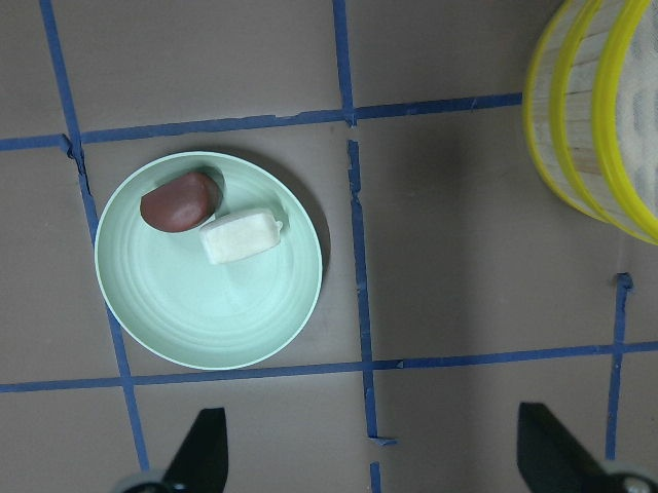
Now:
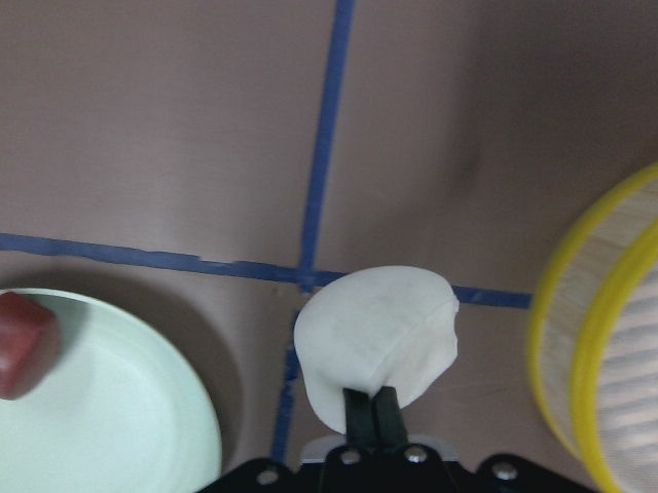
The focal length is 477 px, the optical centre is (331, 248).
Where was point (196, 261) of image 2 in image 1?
[273, 118]
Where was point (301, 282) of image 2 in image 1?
[348, 119]
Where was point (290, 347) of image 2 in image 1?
[351, 168]
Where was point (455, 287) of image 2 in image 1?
[458, 99]
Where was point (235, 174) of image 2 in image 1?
[288, 49]
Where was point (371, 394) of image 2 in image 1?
on the gripper
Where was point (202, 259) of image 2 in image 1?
[276, 116]
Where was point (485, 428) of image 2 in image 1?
[502, 204]
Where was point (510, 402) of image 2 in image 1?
[517, 179]
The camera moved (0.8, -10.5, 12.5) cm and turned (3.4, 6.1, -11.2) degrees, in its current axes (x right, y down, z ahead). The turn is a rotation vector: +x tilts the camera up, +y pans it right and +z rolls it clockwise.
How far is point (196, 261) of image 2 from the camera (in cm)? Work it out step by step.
Match in image 1: (273, 118)
Lens distortion: small
Without the rotation = (273, 118) rotated by (-3.4, -6.1, 11.2) degrees = (246, 132)
Parallax in y = 132 − 261 = -129 px
Pixels from centre = 132 − 248 = -116 px
Depth = (focal length × move down − pixels from centre × move ahead) ÷ parallax = (477 × (-10.5) − (-116) × 12.5) ÷ (-129) = (-5008.5 − (-1450)) ÷ (-129) = -3558.5 ÷ (-129) = 27.6 cm
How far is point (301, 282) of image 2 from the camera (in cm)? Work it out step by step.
Match in image 1: (348, 119)
Lens distortion: small
Without the rotation = (348, 119) rotated by (-3.4, -6.1, 11.2) degrees = (319, 150)
Parallax in y = 150 − 282 = -132 px
Pixels from centre = 150 − 248 = -98 px
Depth = (focal length × move down − pixels from centre × move ahead) ÷ parallax = (477 × (-10.5) − (-98) × 12.5) ÷ (-132) = (-5008.5 − (-1225)) ÷ (-132) = -3783.5 ÷ (-132) = 28.7 cm
